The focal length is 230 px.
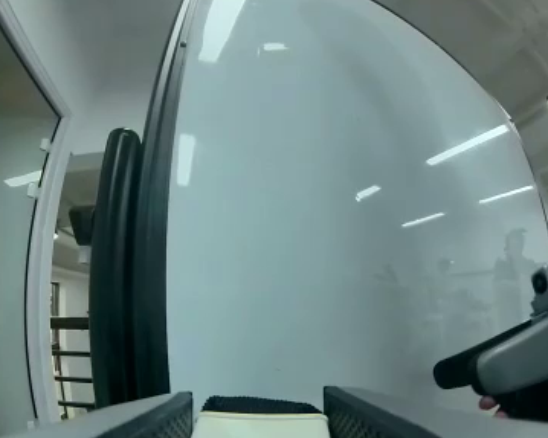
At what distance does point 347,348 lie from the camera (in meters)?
0.139

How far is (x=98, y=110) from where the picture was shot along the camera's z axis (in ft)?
4.940

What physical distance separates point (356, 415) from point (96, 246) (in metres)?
0.136

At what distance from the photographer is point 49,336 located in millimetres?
877

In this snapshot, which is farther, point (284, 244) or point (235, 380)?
point (284, 244)

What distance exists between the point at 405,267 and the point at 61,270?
5.460 meters

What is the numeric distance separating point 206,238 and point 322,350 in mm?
103

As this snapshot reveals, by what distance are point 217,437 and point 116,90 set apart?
7.465ft

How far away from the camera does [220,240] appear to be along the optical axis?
0.438 feet

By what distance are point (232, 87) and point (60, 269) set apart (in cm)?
530.6

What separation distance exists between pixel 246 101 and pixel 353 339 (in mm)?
196

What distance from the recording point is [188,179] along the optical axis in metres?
0.140

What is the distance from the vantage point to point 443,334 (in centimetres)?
18.1

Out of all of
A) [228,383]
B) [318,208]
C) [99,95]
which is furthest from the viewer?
[99,95]

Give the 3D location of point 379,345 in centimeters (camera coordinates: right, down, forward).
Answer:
(8.3, 9.1, 15.0)

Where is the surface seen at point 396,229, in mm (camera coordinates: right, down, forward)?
(107, 6, 194)

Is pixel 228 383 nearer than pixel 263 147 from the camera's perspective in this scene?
Yes

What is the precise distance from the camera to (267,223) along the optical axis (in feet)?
0.489

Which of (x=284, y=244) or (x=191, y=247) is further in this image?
(x=284, y=244)

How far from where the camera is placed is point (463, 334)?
19.3 cm

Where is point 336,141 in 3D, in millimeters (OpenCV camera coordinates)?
(53, -68, 202)

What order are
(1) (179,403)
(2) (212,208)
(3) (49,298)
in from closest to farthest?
(1) (179,403) < (2) (212,208) < (3) (49,298)

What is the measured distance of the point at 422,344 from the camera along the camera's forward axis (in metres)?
0.167
